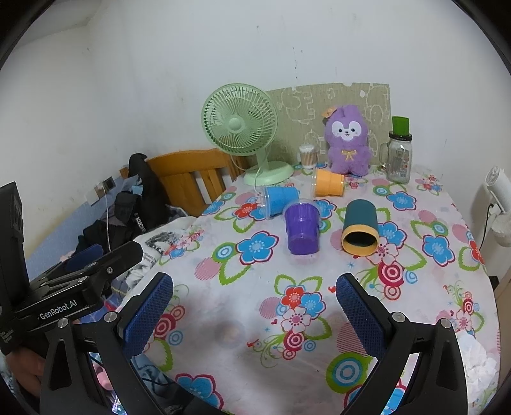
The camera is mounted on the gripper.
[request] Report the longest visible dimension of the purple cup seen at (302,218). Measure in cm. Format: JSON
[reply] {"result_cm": 10.1}
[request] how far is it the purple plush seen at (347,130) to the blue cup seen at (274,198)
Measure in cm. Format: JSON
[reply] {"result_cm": 32.1}
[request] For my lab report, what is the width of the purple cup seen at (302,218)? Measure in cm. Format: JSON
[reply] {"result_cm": 5.9}
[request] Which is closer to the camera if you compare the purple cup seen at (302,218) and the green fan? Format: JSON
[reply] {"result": "purple cup"}
